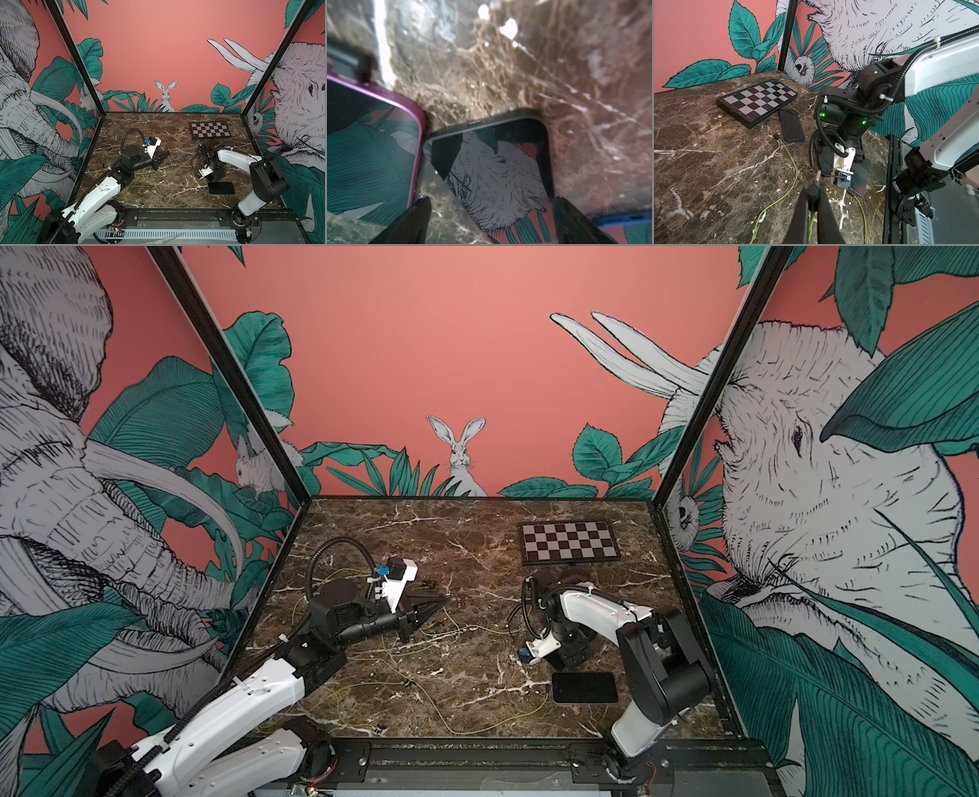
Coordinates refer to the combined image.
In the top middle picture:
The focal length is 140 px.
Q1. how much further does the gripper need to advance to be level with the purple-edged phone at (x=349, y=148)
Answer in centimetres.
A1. 0.8 cm

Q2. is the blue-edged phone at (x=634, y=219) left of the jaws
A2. No

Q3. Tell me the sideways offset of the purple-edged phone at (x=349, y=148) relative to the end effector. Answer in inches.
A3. Left: 3.5 in

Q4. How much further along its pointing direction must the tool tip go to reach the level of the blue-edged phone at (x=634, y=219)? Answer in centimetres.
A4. 0.7 cm

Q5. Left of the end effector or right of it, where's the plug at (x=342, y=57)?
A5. Left

